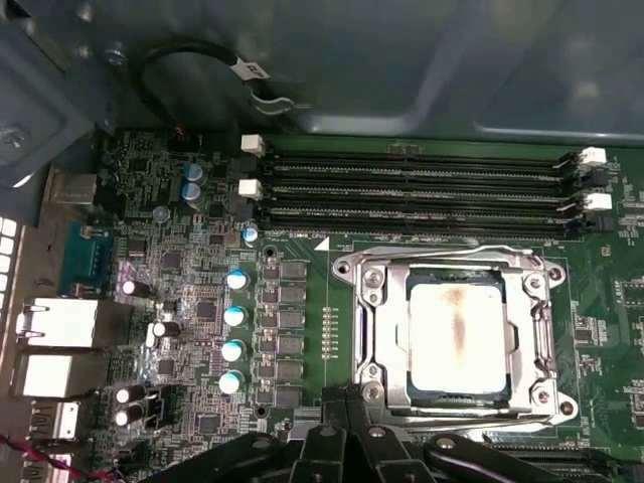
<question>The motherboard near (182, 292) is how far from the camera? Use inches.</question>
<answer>Approx. 7 inches.</answer>
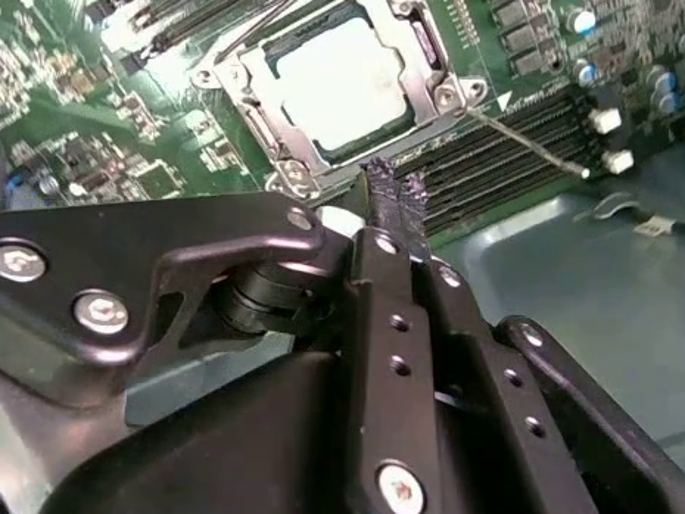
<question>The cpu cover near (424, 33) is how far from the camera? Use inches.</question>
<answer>Approx. 9 inches.</answer>
